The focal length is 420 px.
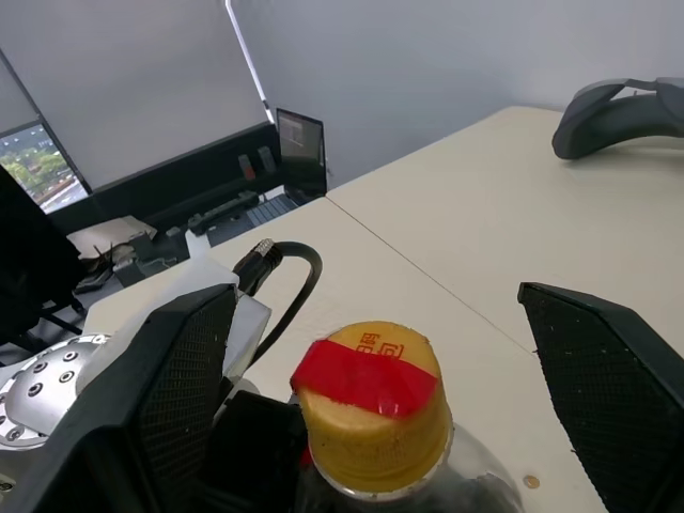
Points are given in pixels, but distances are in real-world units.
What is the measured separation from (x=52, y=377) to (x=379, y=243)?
0.39m

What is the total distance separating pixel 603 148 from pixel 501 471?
1.450ft

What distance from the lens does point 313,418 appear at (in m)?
0.10

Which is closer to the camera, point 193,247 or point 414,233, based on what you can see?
point 414,233

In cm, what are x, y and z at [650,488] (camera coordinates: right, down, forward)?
(4.7, 3.5, 6.3)

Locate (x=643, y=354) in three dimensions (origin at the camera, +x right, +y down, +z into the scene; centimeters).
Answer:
(4.8, 1.5, 6.5)

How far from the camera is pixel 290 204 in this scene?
0.97 m

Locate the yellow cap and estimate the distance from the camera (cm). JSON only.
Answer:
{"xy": [369, 402], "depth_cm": 9.1}

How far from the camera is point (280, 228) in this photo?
0.64 m

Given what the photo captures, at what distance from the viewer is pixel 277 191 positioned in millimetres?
1052

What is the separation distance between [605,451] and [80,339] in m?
0.20

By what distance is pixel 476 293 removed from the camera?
0.38m

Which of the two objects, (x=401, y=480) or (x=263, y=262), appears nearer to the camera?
(x=401, y=480)

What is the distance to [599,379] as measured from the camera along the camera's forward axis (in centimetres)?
7.3

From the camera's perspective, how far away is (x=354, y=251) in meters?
0.52

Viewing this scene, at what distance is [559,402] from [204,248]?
2.965 feet

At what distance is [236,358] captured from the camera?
100mm

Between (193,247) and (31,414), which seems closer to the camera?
(31,414)
